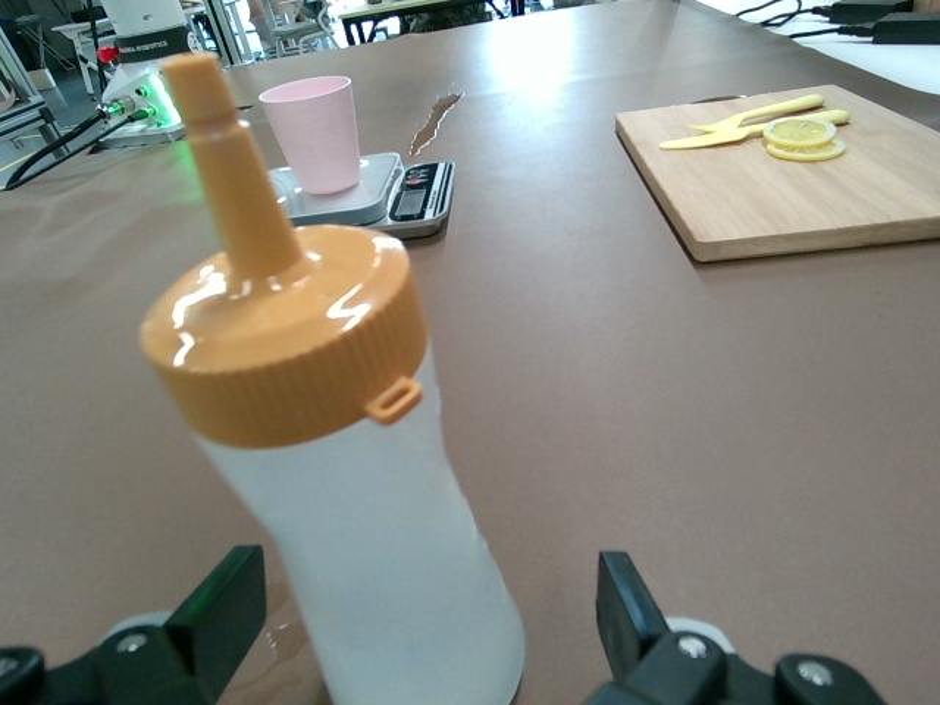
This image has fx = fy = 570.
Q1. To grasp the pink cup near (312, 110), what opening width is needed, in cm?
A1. 6.5 centimetres

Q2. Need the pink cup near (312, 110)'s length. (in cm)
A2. 10.0 centimetres

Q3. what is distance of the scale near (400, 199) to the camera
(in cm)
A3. 52.0 centimetres

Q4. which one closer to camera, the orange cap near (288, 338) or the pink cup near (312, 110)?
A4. the orange cap

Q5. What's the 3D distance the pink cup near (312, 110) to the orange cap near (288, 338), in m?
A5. 0.420 metres

